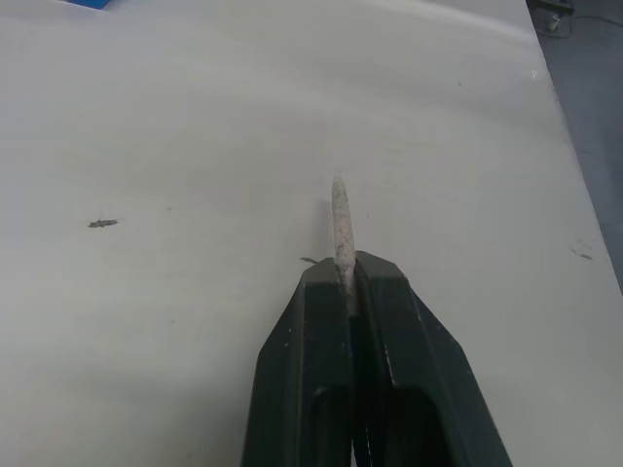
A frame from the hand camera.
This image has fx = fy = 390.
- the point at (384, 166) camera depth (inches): 5.7
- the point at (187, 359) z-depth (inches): 3.7
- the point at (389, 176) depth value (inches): 5.6
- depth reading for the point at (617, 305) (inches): 4.9
